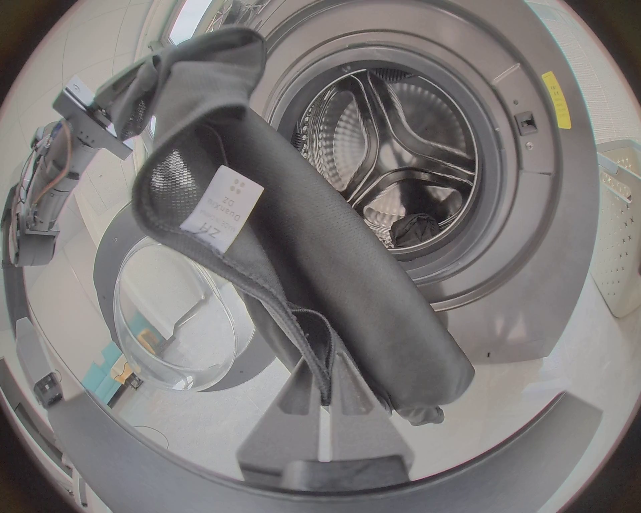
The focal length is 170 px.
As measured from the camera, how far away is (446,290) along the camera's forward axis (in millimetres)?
230

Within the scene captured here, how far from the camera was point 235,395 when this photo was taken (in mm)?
609

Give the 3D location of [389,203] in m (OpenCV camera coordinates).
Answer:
(0.203, -0.160, 0.491)

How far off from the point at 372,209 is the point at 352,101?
0.325m

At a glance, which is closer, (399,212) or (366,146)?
(366,146)

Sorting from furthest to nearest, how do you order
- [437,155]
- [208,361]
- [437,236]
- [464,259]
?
[437,155] > [208,361] > [437,236] > [464,259]

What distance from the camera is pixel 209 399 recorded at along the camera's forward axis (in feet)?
2.049

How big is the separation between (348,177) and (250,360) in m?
0.557

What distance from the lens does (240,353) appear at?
1.034 feet

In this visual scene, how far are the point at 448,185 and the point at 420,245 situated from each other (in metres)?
0.244

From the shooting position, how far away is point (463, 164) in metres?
0.322

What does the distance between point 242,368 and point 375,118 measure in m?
0.669

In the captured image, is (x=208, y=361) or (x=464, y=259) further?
(x=208, y=361)

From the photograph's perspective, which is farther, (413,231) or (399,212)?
(399,212)

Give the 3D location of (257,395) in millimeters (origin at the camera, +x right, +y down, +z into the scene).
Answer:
(-258, 566, 563)

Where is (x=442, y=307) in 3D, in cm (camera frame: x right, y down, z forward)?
(20.1, 8.5, 24.7)

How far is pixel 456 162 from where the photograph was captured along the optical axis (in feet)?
1.076

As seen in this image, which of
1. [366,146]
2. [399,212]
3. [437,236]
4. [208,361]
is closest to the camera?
[437,236]

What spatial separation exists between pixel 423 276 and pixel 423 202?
301mm

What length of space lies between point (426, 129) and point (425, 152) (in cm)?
5.8

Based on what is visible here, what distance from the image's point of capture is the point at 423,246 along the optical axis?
0.277 metres

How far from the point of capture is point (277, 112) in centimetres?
18.6

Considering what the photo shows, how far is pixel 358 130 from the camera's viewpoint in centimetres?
39.6
